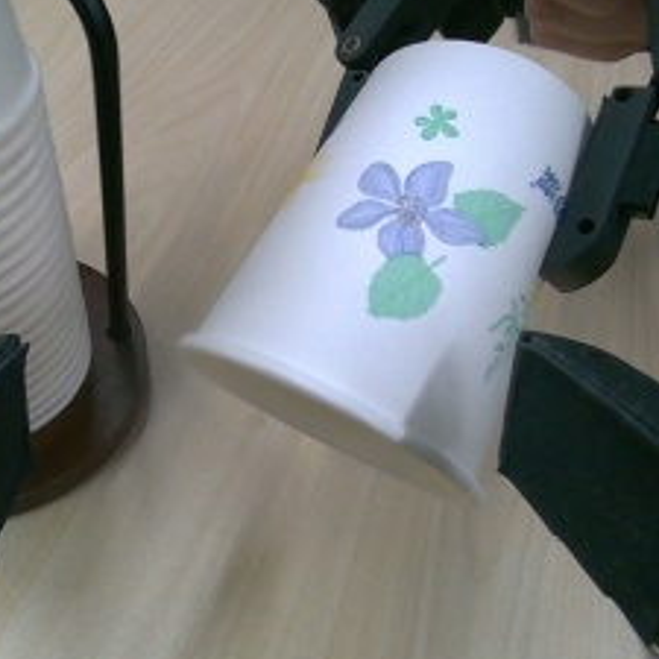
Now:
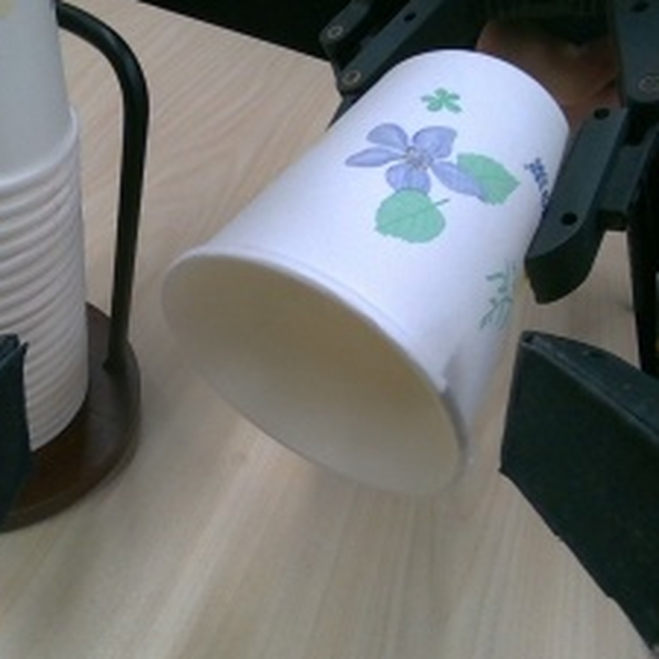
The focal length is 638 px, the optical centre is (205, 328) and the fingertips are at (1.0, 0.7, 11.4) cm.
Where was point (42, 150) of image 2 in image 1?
out of view
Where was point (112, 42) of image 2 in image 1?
out of view
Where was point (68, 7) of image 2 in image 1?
out of view
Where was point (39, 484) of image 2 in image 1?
[47, 466]
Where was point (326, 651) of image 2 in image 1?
[357, 619]
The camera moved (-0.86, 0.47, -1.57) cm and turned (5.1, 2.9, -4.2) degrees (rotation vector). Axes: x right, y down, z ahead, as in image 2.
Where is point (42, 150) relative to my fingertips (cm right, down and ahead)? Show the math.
In image 1: out of view, so can't triangulate
Estimated depth ≈ 14.5 cm
Right of the camera = (x - centre x) · depth / focal length = (42 - 205) · 14.5 / 638 = -3.7 cm
Down from the camera = (y - centre y) · depth / focal length = (150 - 328) · 14.5 / 638 = -4.0 cm
From the fingertips = (right, down, depth) - fingertips = (-3.7, -4.0, 14.5) - (1.0, 0.7, 11.4) = (-4.7, -4.7, 3.1) cm
Between the fingers? no
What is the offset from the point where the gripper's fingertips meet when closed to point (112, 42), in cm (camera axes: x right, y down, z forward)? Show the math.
In image 1: out of view, so can't triangulate
Estimated depth ≈ 15.9 cm
Right of the camera = (x - centre x) · depth / focal length = (112 - 205) · 15.9 / 638 = -2.3 cm
Down from the camera = (y - centre y) · depth / focal length = (42 - 328) · 15.9 / 638 = -7.1 cm
From the fingertips = (right, down, depth) - fingertips = (-2.3, -7.1, 15.9) - (1.0, 0.7, 11.4) = (-3.3, -7.8, 4.5) cm
Between the fingers? no
